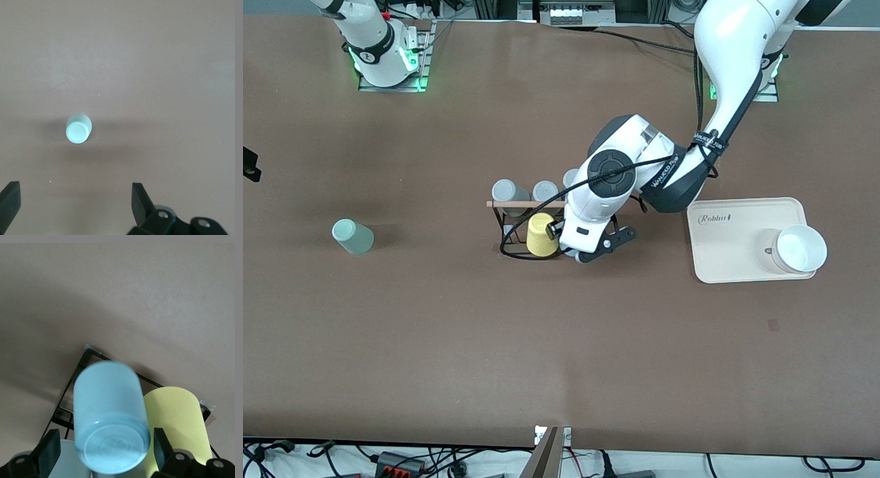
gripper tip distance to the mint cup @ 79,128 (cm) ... 30.2
